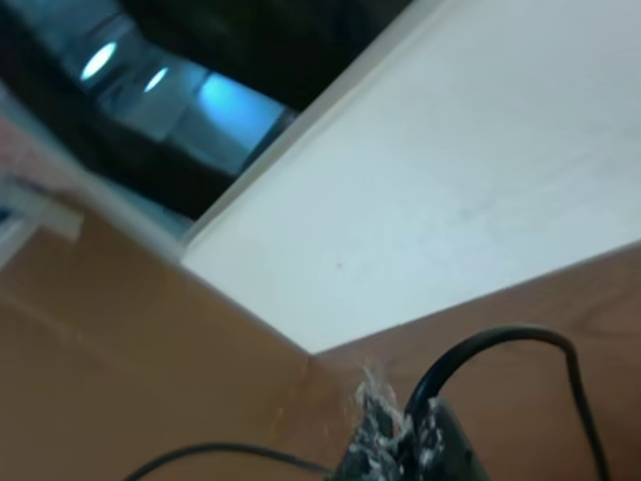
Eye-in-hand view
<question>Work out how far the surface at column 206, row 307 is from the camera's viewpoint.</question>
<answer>47.1 inches</answer>
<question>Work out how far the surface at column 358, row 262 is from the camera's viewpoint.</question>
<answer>35.5 inches</answer>
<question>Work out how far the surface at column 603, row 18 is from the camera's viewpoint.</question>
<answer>17.9 inches</answer>
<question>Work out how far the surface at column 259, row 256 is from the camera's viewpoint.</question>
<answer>40.8 inches</answer>
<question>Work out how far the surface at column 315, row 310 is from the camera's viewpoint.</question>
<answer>43.1 inches</answer>
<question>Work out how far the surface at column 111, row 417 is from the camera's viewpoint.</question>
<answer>40.4 inches</answer>
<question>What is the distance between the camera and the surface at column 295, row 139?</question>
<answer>30.5 inches</answer>
